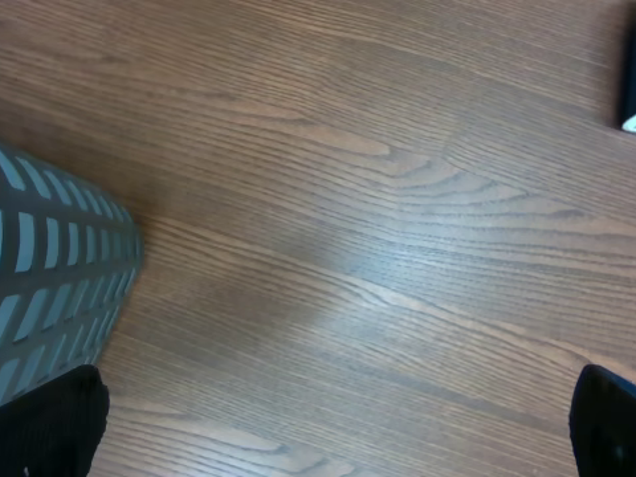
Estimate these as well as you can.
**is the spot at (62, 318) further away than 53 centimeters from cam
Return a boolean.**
False

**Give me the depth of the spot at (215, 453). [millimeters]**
380 millimeters.

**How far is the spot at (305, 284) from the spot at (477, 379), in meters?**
0.177 meters.

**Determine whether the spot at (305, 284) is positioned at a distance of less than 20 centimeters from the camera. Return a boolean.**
False

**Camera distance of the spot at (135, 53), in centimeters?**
38.6 centimeters.

